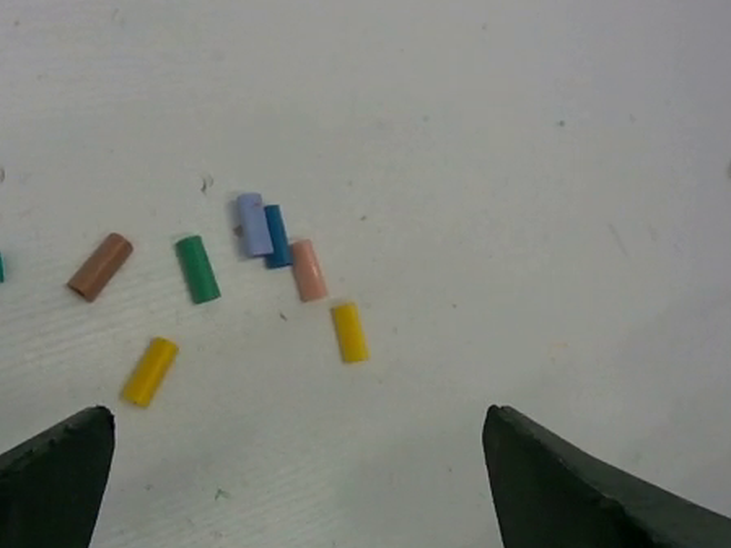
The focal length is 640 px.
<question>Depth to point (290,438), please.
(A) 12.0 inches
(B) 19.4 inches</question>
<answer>(A)</answer>
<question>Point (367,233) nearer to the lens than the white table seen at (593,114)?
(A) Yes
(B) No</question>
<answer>(A)</answer>
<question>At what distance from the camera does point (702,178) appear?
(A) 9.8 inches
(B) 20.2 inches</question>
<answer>(B)</answer>
